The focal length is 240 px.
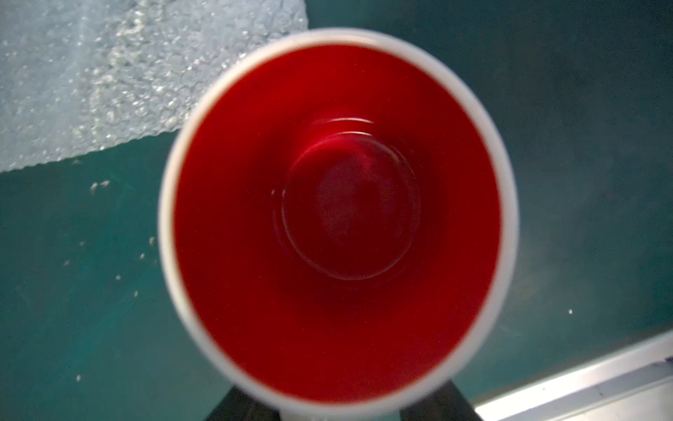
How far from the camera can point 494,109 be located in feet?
0.43

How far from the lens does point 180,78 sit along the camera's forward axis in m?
0.16

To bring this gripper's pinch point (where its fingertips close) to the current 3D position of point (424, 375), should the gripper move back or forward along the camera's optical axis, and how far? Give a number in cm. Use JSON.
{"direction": "back", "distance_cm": 4.7}

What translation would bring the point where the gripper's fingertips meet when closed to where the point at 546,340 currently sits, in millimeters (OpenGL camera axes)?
(115, -19, -34)

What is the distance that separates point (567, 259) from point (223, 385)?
0.710 ft

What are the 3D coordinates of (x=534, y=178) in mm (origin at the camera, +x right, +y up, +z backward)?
(108, 13, -128)

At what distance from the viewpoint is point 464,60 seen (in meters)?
0.13

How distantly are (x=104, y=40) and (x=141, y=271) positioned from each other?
152mm

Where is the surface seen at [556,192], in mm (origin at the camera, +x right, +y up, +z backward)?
(119, 6, -127)

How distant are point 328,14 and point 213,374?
226mm

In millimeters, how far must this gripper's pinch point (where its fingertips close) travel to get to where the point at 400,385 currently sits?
51

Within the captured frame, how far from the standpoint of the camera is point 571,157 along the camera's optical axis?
0.412 feet

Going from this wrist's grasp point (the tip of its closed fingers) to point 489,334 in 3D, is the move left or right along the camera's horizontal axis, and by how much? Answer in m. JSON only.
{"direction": "right", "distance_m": 0.086}

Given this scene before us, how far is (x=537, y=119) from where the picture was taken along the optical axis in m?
0.13

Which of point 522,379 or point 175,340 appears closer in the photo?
point 522,379

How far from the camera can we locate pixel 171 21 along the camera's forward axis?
15.8 cm

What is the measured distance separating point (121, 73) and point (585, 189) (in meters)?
0.29

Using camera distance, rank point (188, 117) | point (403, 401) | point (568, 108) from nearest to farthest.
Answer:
point (403, 401)
point (568, 108)
point (188, 117)

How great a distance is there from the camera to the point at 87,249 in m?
0.17

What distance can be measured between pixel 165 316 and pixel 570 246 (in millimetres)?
248

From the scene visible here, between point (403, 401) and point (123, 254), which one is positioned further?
point (123, 254)

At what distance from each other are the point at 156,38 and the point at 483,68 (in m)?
0.21

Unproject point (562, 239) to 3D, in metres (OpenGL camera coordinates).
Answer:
(0.122, -0.018, -0.127)

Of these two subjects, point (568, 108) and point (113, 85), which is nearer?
point (568, 108)

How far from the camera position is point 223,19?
153mm

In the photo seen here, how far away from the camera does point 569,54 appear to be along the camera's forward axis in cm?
12.6

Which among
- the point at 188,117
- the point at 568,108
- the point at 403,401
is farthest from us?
the point at 188,117
